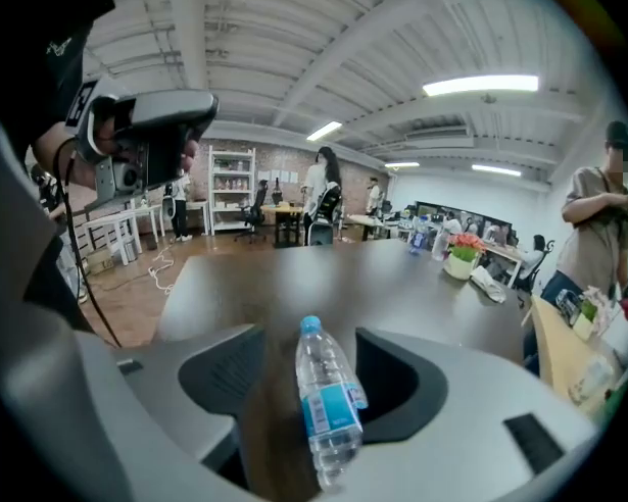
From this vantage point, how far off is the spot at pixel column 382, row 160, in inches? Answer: Depth: 203.8 in.
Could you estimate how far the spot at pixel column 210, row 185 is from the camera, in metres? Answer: 2.917 m.
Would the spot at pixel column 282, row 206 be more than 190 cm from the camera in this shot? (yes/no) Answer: yes
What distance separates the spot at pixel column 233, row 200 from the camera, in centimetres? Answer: About 361.0 cm.
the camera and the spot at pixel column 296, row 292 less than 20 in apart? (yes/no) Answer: yes
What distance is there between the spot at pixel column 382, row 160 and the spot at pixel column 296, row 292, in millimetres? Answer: Looks like 6586 mm.
